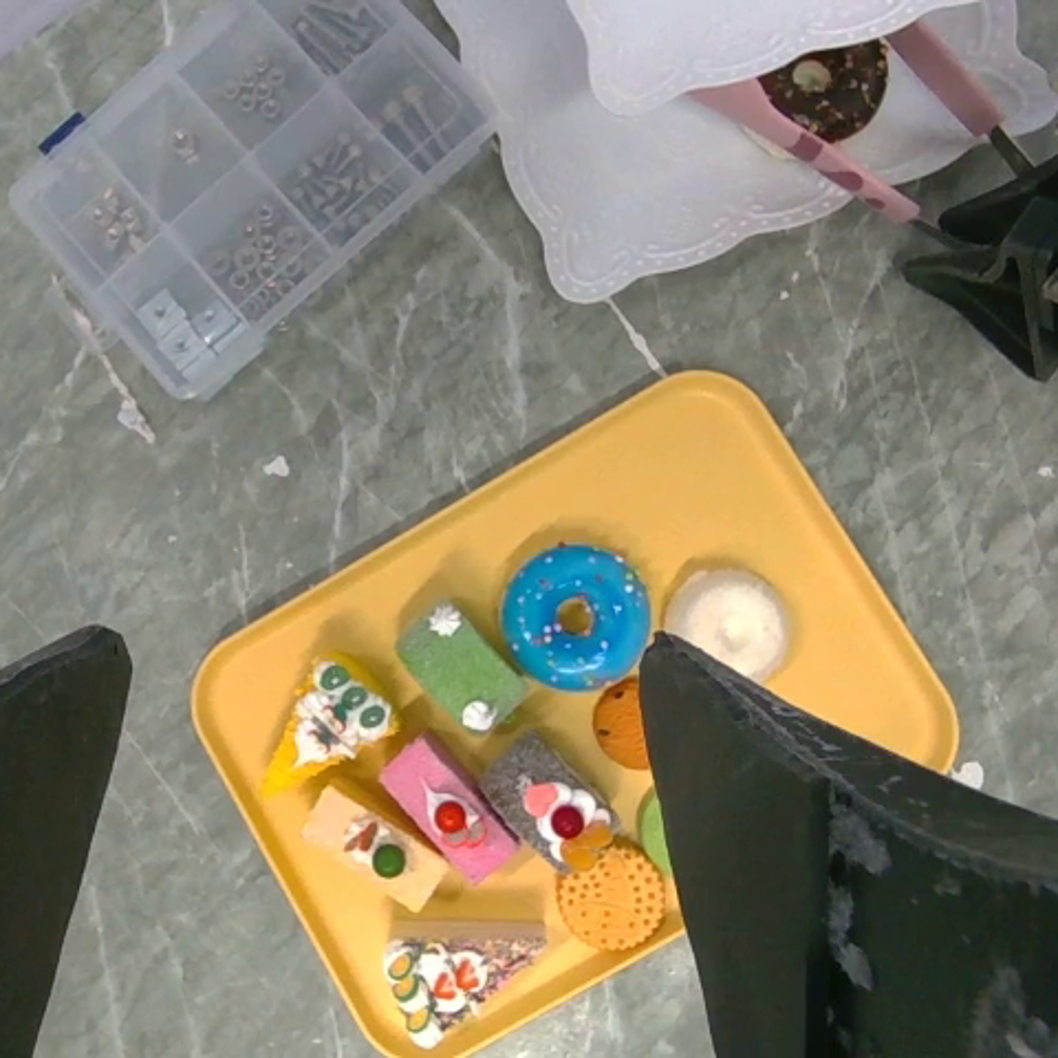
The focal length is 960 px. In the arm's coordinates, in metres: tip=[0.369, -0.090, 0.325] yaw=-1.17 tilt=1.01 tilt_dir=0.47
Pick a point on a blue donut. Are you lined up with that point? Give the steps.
Blue donut: at (578, 574)
Where the gripper would land if lowered straight down: (461, 650)
Gap right in the image: about 0.051 m
Gap up in the image: about 0.034 m
Image right, in the arm's axes = (cos(yaw), sin(yaw)) = (cos(-1.17), sin(-1.17)) = (0.390, -0.921)
Image up, in the arm's axes = (-sin(yaw), cos(yaw)) = (0.921, 0.390)
Move = gap right * image right + gap up * image up = 0.051 * (0.390, -0.921) + 0.034 * (0.921, 0.390) = (0.051, -0.034) m
Target = tip + move = (0.369, -0.090) + (0.051, -0.034) = (0.420, -0.124) m
Length of the move = sqrt(0.051^2 + (-0.034)^2) = 0.061 m
Lined up (within 0.02 m)? 0.061 >= 0.02, so no
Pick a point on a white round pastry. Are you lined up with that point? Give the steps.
White round pastry: at (726, 616)
Where the gripper would land if lowered straight down: (461, 650)
Gap right in the image: about 0.116 m
Gap up in the image: about 0.016 m
Image right, in the arm's axes = (cos(yaw), sin(yaw)) = (cos(-1.17), sin(-1.17)) = (0.390, -0.921)
Image up, in the arm's axes = (-sin(yaw), cos(yaw)) = (0.921, 0.390)
Move = gap right * image right + gap up * image up = 0.116 * (0.390, -0.921) + 0.016 * (0.921, 0.390) = (0.060, -0.101) m
Target = tip + move = (0.369, -0.090) + (0.060, -0.101) = (0.429, -0.191) m
Length of the move = sqrt(0.060^2 + (-0.101)^2) = 0.117 m
Lined up (within 0.02 m)? 0.117 >= 0.02, so no
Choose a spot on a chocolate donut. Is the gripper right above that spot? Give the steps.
Chocolate donut: at (825, 89)
Where the gripper would land if lowered straight down: (461, 650)
Gap right in the image: about 0.164 m
Gap up in the image: about 0.257 m
Image right, in the arm's axes = (cos(yaw), sin(yaw)) = (cos(-1.17), sin(-1.17)) = (0.390, -0.921)
Image up, in the arm's axes = (-sin(yaw), cos(yaw)) = (0.921, 0.390)
Move = gap right * image right + gap up * image up = 0.164 * (0.390, -0.921) + 0.257 * (0.921, 0.390) = (0.301, -0.051) m
Target = tip + move = (0.369, -0.090) + (0.301, -0.051) = (0.670, -0.141) m
Length of the move = sqrt(0.301^2 + (-0.051)^2) = 0.305 m
Lined up (within 0.02 m)? 0.305 >= 0.02, so no
